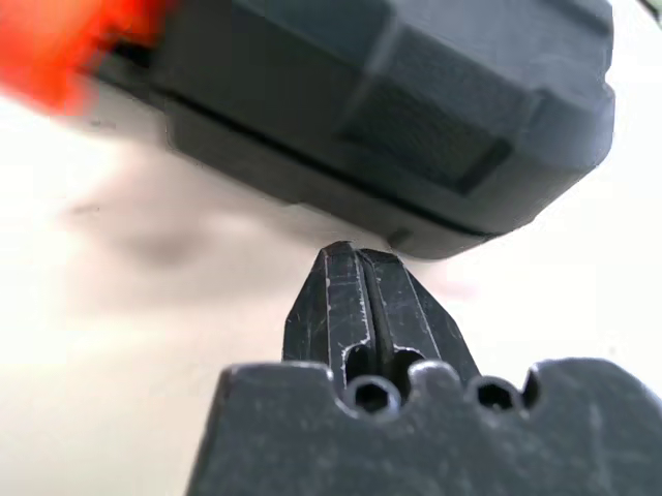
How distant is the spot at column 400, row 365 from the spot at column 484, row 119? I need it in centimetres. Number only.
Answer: 5.4
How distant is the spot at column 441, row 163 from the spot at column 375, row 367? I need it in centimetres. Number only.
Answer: 5.3
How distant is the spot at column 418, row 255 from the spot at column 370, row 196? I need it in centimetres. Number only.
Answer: 3.4
